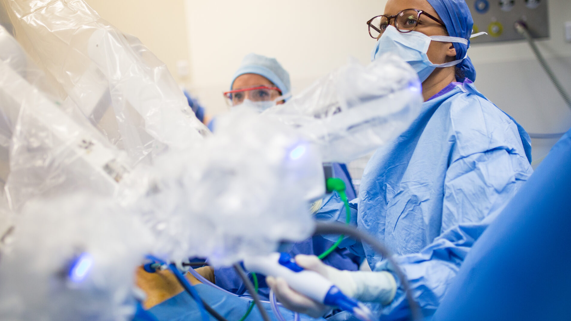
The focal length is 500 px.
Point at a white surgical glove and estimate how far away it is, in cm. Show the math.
Pixel: (339, 279)
Edge pixels: (271, 288), (396, 285)
Span in pixels = √((396 − 271)² + (288 − 285)²) = 125 px
Real span ≈ 20.1 cm
Distance from the camera = focal length × real span / span in pixels = 500 × 20.1 / 125 = 80.4 cm
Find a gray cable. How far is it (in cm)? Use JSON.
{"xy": [383, 252], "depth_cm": 68.9}
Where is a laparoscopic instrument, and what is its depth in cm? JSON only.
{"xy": [313, 286], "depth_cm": 76.1}
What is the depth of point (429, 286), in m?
0.856
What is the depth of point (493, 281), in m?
0.712
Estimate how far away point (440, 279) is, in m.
0.866
